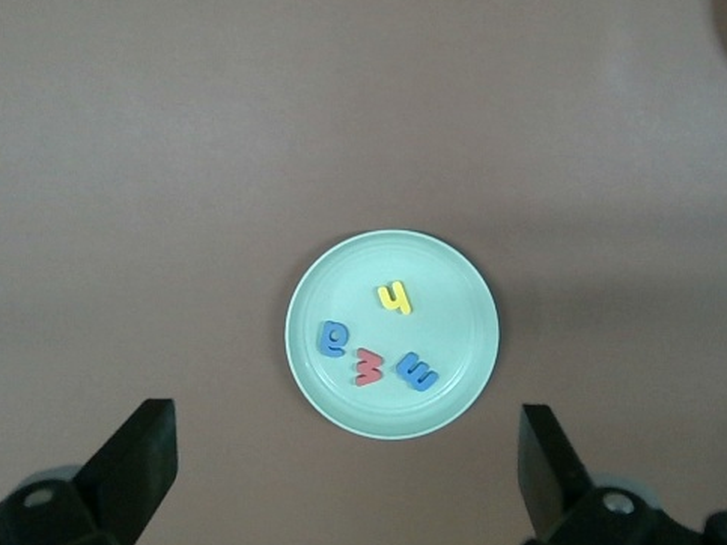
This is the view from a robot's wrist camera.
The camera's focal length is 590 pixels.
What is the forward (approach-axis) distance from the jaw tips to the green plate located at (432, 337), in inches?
15.7 in
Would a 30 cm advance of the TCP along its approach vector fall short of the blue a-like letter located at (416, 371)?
yes
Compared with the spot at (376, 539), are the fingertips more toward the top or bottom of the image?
top
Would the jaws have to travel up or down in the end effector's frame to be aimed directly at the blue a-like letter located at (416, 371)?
down
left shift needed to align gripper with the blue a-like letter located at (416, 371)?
no
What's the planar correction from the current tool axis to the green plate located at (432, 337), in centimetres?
5.6 cm right, 9.5 cm down
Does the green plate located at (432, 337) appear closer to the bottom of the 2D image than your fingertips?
no
